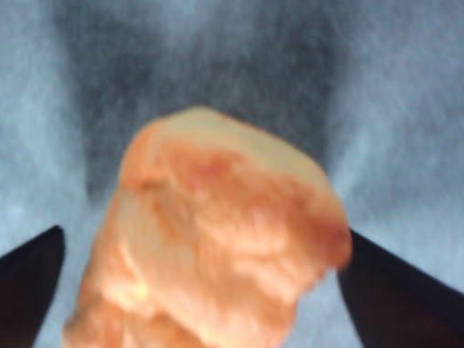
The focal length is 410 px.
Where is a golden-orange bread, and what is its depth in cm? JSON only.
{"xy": [224, 224], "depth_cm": 8.5}
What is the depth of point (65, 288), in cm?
15.0
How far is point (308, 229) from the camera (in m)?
0.09
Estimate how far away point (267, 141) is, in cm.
10.0
